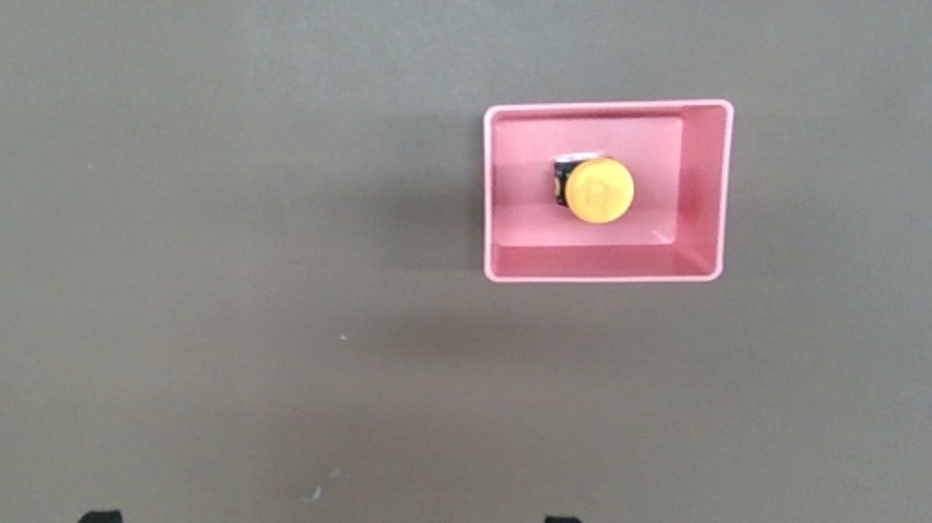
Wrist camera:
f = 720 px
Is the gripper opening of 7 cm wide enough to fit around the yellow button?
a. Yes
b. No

a.

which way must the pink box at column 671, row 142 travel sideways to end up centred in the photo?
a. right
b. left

b.

